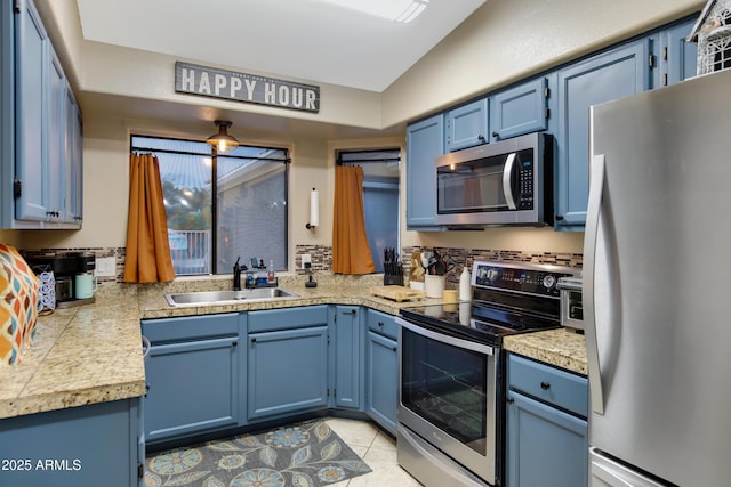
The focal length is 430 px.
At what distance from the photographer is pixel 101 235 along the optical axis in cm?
295

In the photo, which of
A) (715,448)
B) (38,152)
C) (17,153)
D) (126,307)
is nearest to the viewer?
(715,448)

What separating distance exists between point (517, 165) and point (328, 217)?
1.92m

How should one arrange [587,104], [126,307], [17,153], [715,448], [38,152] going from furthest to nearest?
[126,307] → [587,104] → [38,152] → [17,153] → [715,448]

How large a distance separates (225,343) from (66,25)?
1802 millimetres

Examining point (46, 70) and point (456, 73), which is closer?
point (46, 70)

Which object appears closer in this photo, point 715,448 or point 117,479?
point 715,448

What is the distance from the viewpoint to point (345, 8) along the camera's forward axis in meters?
2.32

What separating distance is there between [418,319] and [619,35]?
5.16 feet

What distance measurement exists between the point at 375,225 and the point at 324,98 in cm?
115

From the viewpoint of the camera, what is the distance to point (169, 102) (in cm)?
263

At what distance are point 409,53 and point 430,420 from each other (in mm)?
2283

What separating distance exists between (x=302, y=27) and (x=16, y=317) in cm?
202

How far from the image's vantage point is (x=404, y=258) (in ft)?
11.6

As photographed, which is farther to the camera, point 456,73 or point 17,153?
point 456,73

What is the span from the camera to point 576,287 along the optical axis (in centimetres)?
175

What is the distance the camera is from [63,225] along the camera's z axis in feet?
6.97

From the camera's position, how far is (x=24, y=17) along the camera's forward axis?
4.13 ft

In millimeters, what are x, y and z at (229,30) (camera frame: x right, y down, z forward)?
(-791, -1237, 2471)

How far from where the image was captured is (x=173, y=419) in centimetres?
252

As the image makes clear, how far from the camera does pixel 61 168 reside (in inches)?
76.2

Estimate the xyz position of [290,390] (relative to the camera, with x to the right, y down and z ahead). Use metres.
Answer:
(-0.50, 0.99, 2.86)

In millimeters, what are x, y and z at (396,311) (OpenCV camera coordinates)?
(187, 408, 2537)
